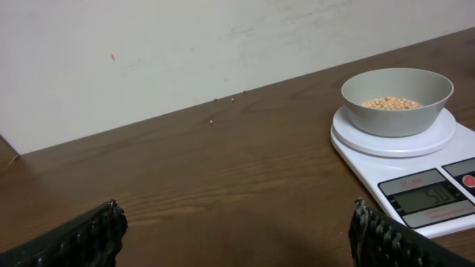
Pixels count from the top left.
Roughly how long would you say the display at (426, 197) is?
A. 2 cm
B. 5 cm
B

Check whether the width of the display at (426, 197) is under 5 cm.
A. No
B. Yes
B

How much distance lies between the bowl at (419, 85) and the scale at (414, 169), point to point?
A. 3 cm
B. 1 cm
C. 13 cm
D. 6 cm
C

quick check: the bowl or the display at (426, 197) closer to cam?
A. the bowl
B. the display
B

